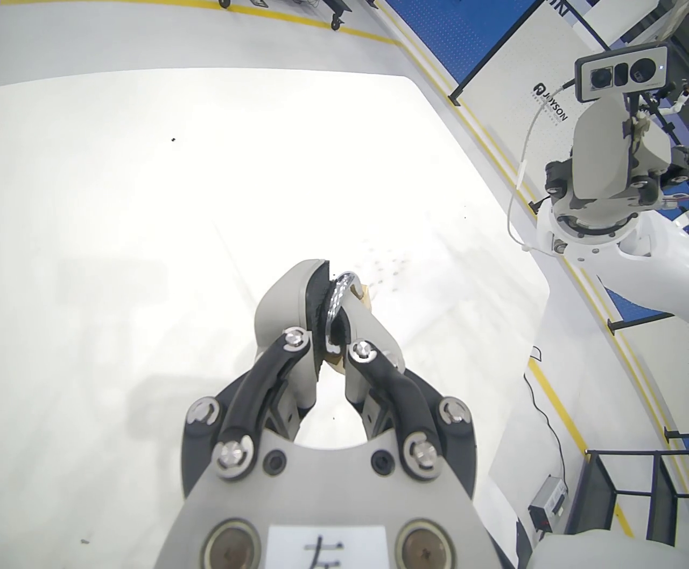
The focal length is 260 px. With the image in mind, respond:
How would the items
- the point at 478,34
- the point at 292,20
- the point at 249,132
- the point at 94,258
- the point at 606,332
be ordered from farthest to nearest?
the point at 606,332
the point at 478,34
the point at 292,20
the point at 249,132
the point at 94,258

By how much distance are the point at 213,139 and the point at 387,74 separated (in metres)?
2.509

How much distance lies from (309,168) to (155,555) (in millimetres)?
362

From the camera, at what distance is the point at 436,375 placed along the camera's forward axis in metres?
0.307

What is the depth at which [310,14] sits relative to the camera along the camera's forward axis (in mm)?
1899

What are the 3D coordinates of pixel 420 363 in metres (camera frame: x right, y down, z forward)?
(0.101, 0.093, 0.300)

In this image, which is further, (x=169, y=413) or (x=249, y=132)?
(x=249, y=132)

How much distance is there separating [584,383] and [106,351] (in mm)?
2791

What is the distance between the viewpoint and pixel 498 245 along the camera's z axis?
19.94 inches

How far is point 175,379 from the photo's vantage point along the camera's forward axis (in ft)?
0.591

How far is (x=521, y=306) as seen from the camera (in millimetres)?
475

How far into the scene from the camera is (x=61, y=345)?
6.07 inches

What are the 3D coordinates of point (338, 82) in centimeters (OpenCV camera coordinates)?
(0.6, -33.0, 40.9)

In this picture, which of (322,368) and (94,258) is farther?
(322,368)

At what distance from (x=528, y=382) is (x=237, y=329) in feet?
6.124

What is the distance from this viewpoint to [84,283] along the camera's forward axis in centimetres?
17.0

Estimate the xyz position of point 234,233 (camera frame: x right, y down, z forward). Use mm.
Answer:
(-93, -48, 237)

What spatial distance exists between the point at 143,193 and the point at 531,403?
1.963 metres

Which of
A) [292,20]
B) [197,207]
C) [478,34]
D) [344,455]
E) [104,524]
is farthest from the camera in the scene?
[478,34]

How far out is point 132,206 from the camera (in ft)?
0.658

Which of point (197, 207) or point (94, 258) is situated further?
point (197, 207)

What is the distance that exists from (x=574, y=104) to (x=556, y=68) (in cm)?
33.9

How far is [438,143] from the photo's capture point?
51.9cm
